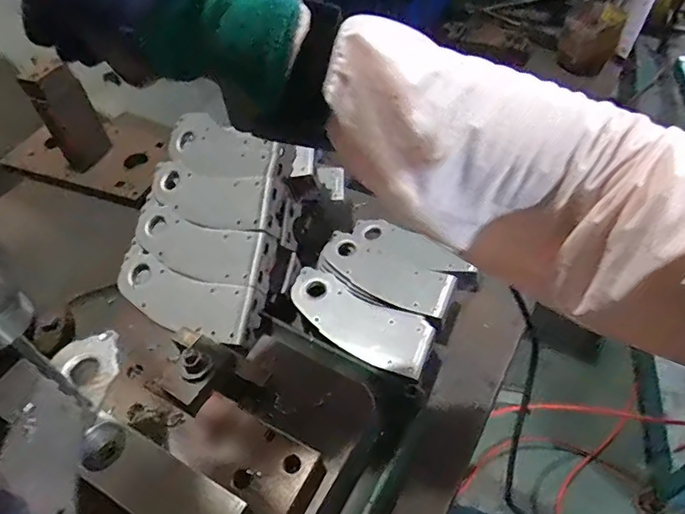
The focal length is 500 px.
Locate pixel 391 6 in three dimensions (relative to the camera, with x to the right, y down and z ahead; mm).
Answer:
(98, -501, 1007)

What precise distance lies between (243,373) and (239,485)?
0.323 feet

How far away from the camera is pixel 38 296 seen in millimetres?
801

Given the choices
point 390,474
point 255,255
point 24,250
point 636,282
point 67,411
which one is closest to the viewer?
point 636,282

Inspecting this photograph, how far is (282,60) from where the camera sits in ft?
0.838

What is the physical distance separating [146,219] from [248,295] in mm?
176

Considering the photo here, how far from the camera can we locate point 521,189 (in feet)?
0.921

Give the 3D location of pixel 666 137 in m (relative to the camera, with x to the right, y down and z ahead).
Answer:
(0.166, -0.061, 0.258)

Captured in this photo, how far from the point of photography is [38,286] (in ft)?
2.621

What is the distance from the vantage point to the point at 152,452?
32.7 centimetres

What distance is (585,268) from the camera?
0.288 metres

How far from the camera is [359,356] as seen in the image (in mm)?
525

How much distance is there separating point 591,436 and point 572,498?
0.694 ft

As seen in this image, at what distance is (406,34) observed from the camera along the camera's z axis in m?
0.273

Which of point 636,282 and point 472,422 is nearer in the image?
point 636,282

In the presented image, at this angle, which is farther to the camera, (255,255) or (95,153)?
(95,153)

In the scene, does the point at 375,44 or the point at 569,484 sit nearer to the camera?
the point at 375,44

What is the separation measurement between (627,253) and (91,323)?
0.537 m

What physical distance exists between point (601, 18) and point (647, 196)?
0.862 metres

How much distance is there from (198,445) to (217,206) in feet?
0.857

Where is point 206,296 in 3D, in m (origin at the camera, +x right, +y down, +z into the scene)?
(-0.144, 0.041, 0.531)

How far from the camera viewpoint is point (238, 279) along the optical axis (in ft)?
1.732

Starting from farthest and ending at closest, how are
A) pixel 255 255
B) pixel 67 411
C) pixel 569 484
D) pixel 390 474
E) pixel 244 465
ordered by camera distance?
pixel 569 484
pixel 255 255
pixel 390 474
pixel 244 465
pixel 67 411
